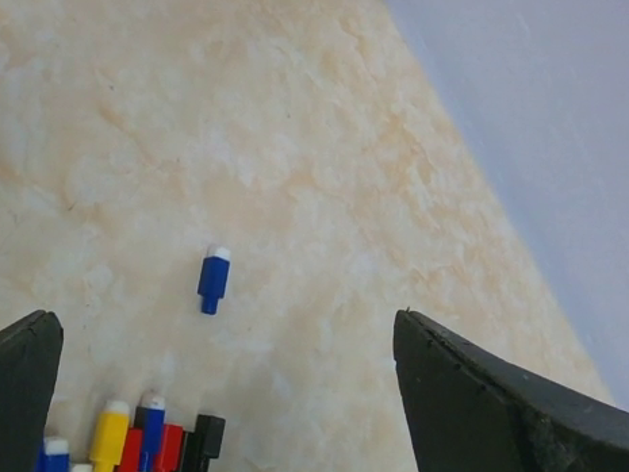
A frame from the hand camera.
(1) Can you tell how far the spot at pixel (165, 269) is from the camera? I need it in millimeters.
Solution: Its depth is about 331 mm.
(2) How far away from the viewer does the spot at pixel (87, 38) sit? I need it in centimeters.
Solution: About 31.7 cm.
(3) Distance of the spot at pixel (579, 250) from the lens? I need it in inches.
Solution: Somewhere near 26.4 in.
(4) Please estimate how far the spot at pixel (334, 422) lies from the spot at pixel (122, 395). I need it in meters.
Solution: They're about 0.170 m apart.
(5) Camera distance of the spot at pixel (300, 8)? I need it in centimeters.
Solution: Estimated at 46.1 cm.
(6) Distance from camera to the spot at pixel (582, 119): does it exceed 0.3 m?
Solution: yes
